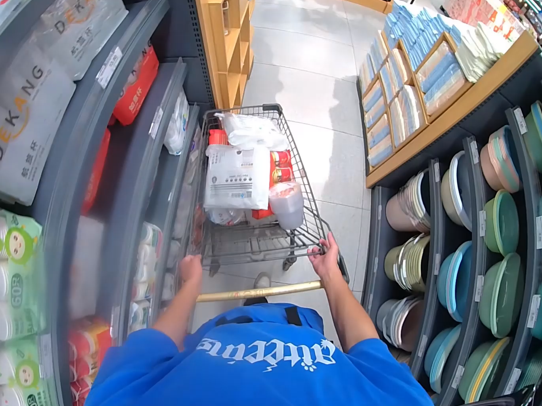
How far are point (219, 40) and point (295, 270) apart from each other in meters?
1.407

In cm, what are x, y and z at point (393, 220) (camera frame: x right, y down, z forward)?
(84.7, 10.7, 152.2)

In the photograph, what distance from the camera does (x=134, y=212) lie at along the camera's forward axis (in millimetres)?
609

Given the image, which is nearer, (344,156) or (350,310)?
(350,310)

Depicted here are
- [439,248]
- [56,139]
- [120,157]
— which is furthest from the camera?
[439,248]

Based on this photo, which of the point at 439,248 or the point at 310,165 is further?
the point at 310,165

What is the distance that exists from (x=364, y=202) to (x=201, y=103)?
1.402 m

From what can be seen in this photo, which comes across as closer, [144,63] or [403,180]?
[144,63]

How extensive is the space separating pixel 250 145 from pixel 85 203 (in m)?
0.652

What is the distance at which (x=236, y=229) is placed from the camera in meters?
1.277

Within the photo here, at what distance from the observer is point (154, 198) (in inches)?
37.77

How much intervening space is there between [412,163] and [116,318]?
161.9 centimetres

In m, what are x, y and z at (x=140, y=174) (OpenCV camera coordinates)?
(-0.371, -0.085, 0.624)

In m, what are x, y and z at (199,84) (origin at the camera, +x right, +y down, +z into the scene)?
(-0.293, -0.520, 0.943)

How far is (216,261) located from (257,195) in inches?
31.71

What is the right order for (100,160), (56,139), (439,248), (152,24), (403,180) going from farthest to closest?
(403,180), (439,248), (100,160), (152,24), (56,139)

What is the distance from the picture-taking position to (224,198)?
992mm

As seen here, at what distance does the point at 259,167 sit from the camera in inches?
37.25

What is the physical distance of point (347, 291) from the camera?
577 mm

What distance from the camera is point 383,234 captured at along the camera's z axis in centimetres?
162.6

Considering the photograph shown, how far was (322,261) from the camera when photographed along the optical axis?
2.324ft

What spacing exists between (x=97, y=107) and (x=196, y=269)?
0.514 m

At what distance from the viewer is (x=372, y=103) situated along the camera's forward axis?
179.4cm
